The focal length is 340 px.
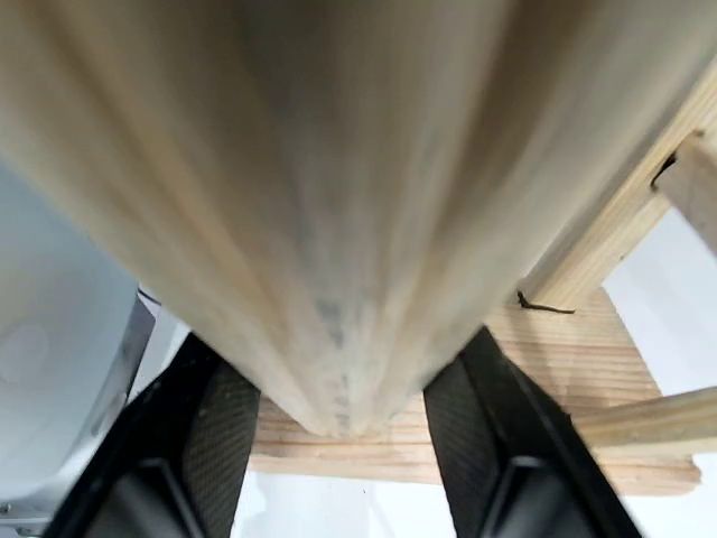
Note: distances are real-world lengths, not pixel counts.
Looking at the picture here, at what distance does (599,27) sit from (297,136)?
0.093 ft

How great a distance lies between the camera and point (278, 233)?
4.3cm

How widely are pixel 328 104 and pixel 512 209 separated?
0.026 m

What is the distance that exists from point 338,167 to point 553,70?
22 millimetres

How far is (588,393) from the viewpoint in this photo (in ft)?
0.544

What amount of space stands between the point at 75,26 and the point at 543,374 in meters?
0.196

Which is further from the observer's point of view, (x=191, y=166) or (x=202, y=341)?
(x=202, y=341)

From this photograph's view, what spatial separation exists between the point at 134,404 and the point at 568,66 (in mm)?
78

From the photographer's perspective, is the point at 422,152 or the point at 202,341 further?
the point at 202,341

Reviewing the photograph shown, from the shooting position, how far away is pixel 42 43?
30mm

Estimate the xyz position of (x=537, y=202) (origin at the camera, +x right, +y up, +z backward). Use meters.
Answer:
(0.023, 0.011, -0.043)

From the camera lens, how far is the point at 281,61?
30 millimetres

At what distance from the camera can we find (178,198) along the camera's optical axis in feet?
0.133

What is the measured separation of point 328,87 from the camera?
0.103 ft

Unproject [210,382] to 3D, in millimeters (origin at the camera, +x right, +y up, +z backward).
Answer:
(-27, -17, -63)

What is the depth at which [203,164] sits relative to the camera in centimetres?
3.7

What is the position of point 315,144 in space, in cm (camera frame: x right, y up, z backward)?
(-0.4, 1.5, -3.5)

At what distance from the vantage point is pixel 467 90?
32mm

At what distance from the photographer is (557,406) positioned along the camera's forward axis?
61 mm
